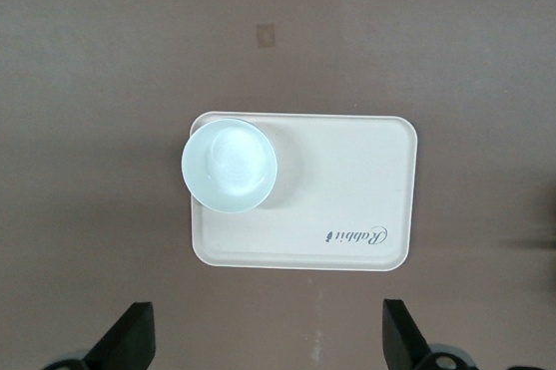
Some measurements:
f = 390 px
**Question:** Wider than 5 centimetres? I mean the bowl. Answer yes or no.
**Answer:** Yes.

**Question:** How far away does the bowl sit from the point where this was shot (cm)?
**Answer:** The camera is 52.3 centimetres from the bowl.

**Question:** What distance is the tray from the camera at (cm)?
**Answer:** Depth: 54.1 centimetres.

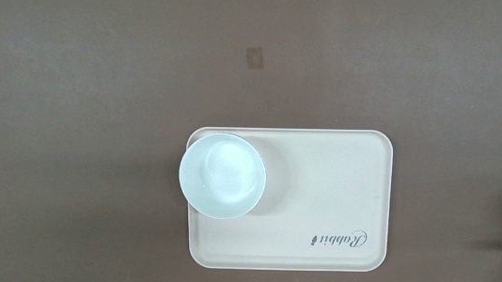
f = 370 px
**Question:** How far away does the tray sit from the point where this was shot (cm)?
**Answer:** The camera is 56.1 centimetres from the tray.

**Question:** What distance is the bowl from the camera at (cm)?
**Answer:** Depth: 54.1 centimetres.

